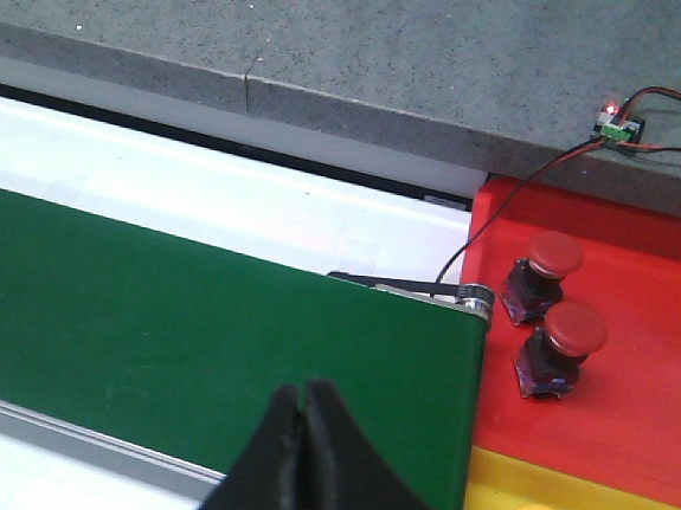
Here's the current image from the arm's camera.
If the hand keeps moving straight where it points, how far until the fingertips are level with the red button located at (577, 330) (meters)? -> 0.235 metres
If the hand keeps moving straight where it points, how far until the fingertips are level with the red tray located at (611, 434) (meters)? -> 0.243 metres
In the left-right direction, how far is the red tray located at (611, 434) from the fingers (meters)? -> 0.210 metres to the right
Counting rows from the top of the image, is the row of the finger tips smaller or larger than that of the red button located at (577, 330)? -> larger
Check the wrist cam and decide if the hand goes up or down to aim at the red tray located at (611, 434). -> down
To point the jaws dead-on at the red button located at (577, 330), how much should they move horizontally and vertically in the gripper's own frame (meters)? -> 0.170 metres to the right, then 0.094 metres down
